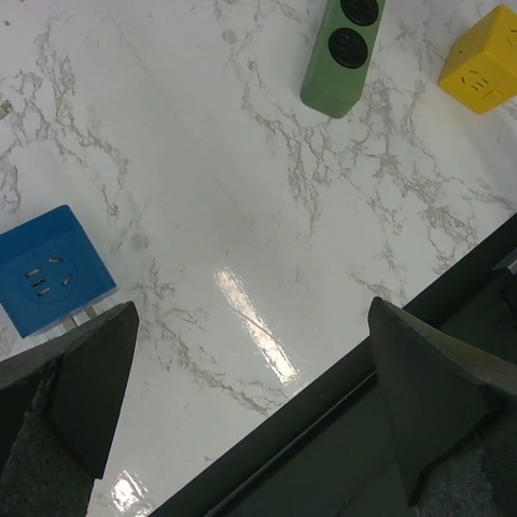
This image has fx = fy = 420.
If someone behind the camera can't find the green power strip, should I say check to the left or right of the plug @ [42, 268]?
right
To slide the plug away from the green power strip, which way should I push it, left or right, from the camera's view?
left
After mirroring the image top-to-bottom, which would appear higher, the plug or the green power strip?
the plug
